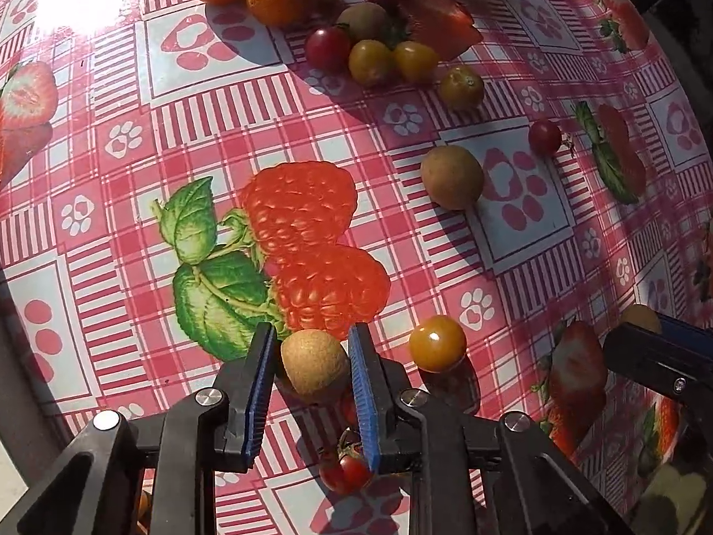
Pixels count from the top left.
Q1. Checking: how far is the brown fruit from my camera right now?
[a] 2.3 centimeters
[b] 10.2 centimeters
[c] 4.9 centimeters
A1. [b] 10.2 centimeters

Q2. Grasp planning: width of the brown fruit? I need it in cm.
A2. 2.0 centimeters

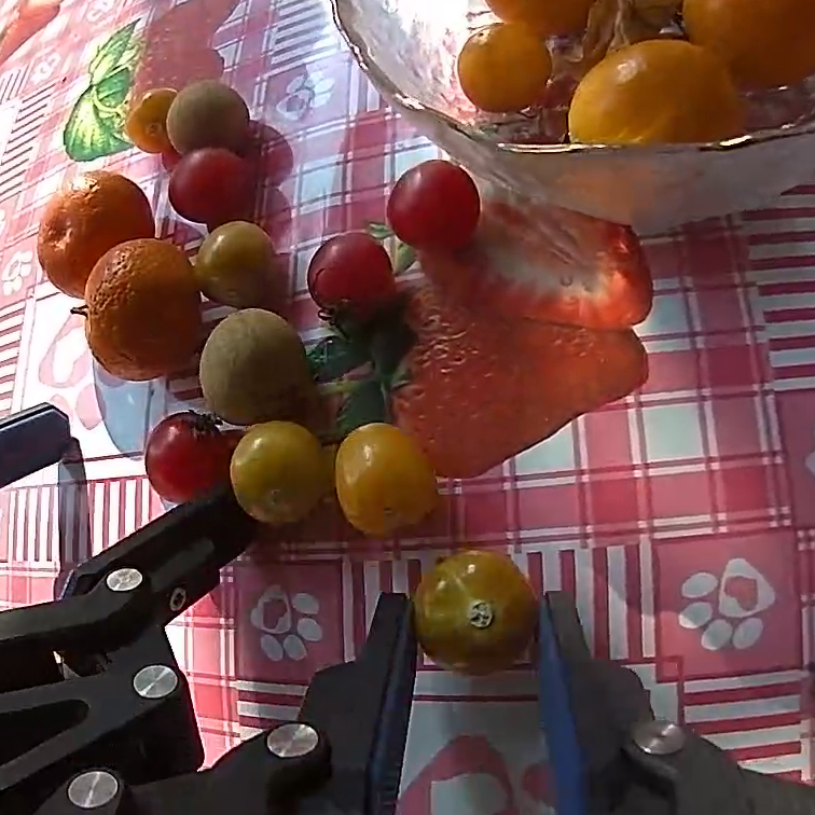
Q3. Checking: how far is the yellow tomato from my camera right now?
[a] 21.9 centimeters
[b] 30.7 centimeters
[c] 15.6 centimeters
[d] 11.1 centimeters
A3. [d] 11.1 centimeters

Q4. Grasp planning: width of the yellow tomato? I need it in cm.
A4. 2.2 centimeters

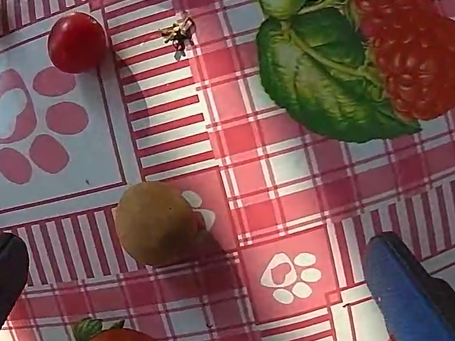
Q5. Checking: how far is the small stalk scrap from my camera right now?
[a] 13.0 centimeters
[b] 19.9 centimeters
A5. [a] 13.0 centimeters

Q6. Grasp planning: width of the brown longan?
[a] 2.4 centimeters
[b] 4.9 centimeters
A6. [a] 2.4 centimeters

